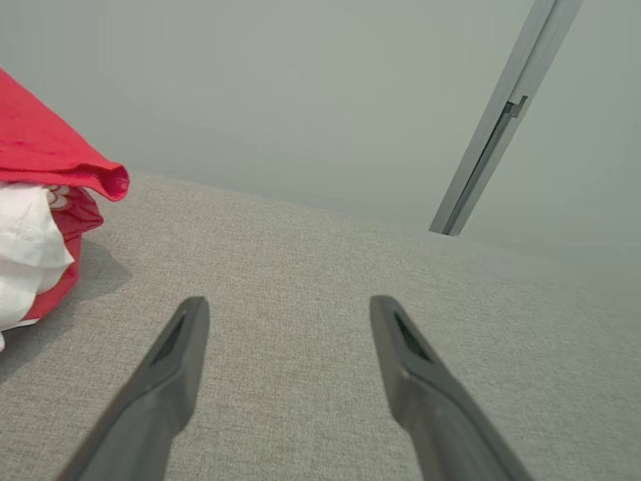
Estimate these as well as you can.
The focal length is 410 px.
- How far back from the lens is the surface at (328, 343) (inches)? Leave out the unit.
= 9.8
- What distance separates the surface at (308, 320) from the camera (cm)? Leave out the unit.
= 26.3
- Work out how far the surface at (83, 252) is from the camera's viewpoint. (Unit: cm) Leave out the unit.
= 26.5
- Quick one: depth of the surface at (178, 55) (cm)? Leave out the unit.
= 57.6
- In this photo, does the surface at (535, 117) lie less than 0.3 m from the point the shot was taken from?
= no
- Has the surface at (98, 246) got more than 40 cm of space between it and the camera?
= no
